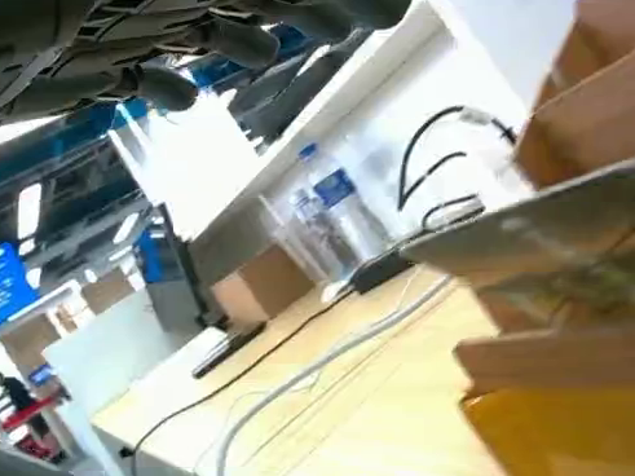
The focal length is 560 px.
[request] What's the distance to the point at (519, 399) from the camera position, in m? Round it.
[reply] approximately 0.16 m
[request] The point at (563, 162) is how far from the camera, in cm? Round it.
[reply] approximately 22 cm
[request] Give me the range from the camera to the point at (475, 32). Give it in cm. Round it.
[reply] approximately 53 cm
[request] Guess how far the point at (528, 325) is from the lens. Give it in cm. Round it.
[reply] approximately 15 cm
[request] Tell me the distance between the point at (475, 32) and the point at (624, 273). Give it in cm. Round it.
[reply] approximately 47 cm
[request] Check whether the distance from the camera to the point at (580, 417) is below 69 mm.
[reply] no
